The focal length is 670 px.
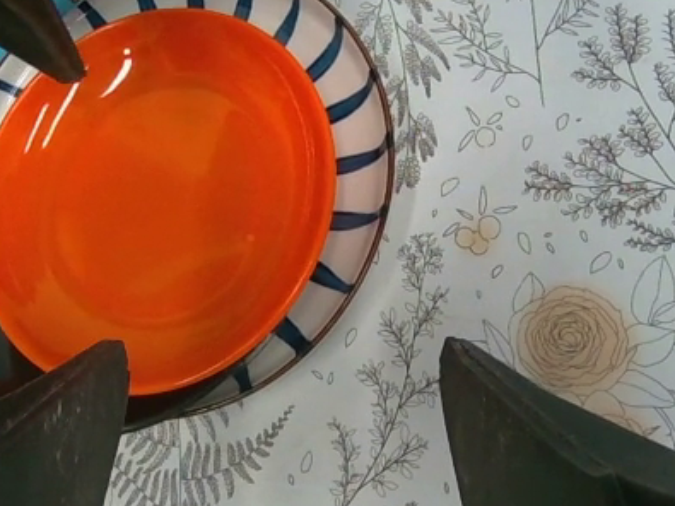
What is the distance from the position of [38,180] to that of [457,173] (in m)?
0.170

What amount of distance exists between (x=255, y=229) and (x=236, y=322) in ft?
0.118

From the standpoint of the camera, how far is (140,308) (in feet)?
0.821

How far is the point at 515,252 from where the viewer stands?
0.857 ft

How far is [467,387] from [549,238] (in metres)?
0.144

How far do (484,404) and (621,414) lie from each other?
5.78 inches

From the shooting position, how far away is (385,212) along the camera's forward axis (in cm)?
25.5

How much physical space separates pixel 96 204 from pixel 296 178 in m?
0.086

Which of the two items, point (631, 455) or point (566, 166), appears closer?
point (631, 455)

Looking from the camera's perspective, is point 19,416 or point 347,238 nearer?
point 19,416

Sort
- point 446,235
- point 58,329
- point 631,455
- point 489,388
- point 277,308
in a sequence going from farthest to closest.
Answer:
point 446,235, point 58,329, point 277,308, point 489,388, point 631,455

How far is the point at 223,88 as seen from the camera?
0.868ft

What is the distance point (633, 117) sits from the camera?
263 millimetres

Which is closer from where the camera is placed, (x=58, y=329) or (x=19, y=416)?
(x=19, y=416)

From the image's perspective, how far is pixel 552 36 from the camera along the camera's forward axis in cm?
27.5

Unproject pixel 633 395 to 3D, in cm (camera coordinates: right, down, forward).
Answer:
(10.4, 5.1, 24.3)

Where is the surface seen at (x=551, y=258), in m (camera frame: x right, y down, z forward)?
(0.080, 0.002, 0.258)

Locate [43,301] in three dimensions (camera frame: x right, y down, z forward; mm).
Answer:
(-114, 19, 252)

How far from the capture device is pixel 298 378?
268 mm

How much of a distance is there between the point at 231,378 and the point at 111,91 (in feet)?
0.421

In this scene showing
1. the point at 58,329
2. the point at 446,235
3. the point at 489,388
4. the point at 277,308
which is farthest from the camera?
the point at 446,235

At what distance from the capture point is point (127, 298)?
25.2cm

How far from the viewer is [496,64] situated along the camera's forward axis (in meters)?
0.278
